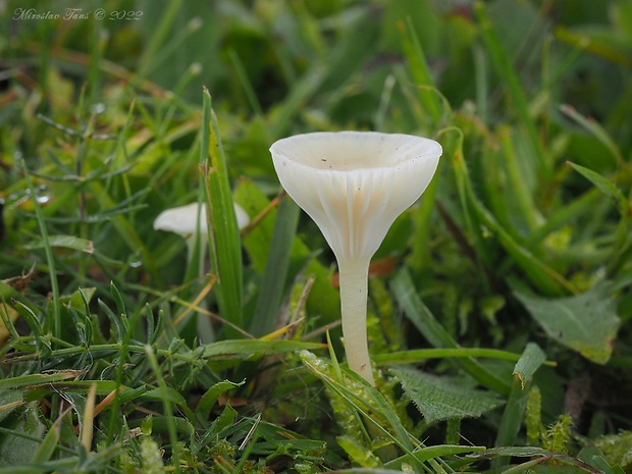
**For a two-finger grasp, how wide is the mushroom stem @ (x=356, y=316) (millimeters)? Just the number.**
4

